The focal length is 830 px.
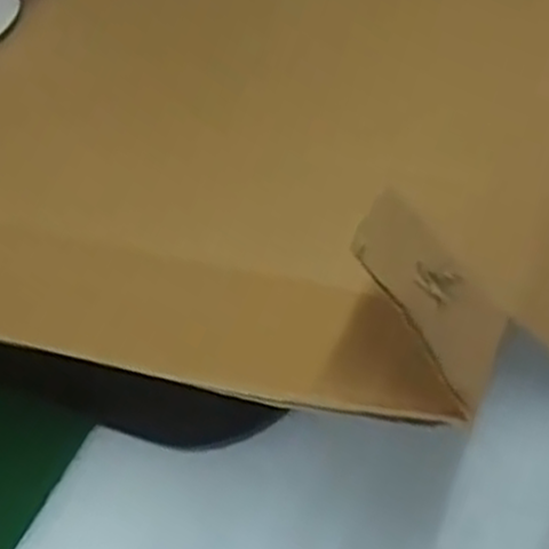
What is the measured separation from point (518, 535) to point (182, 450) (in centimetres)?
10.8

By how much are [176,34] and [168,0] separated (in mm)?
25

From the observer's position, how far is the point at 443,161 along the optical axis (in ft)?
1.485

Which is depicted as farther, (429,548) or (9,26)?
(9,26)

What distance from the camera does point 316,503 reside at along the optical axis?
26.3 centimetres

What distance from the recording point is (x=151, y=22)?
368mm

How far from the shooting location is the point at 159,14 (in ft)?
1.217

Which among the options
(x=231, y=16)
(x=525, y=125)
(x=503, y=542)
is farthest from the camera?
(x=525, y=125)

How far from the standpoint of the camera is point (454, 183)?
467 mm

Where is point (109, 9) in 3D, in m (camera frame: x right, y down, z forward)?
(-0.077, -0.123, 0.383)

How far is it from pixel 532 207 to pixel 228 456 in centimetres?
26.6

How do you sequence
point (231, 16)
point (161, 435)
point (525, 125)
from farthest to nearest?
1. point (525, 125)
2. point (231, 16)
3. point (161, 435)

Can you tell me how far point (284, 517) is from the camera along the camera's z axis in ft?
0.863

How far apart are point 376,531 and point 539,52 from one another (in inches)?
10.00

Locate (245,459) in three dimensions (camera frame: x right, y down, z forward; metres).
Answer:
(-0.009, 0.058, 0.274)

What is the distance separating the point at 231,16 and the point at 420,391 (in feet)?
0.711

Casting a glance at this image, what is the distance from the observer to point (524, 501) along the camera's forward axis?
0.840ft

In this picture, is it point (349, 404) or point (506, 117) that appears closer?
point (349, 404)

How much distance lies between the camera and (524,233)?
475 millimetres

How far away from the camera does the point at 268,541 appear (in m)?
0.261

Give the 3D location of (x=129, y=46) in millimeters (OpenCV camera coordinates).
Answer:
(-64, -101, 364)

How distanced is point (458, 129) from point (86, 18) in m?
0.200
